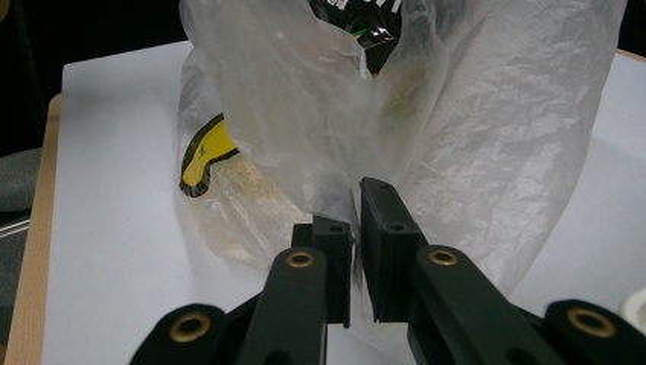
depth check: the bench at <107, 228> vs point <436, 239>, which is farther
Use a full sentence.
Answer: Of the pair the bench at <107, 228> and point <436, 239>, the one farther out is the bench at <107, 228>.
Point <230, 269> is how far from the camera? Use a full sentence.
Answer: The depth of point <230, 269> is 181 millimetres.
How far into the scene is point <483, 317>, counting from the camera? Use a full sentence.
Answer: Point <483, 317> is at a depth of 54 millimetres.
The plastic bag at <494, 152> is how far from the camera? Use a full sentence.
Answer: The plastic bag at <494, 152> is at a depth of 166 millimetres.
Tell me the distance between the camera and point <630, 300>. Use a full sentence.
Answer: The distance between the camera and point <630, 300> comes out to 157 millimetres.
Estimate the camera's range to point <148, 95>. Use a full sentence.
Answer: Looking through the camera, point <148, 95> is about 311 millimetres away.
From where this photo was taken, how far away is point <363, 247>? Use a full sentence.
Answer: The estimated depth of point <363, 247> from the camera is 93 millimetres.
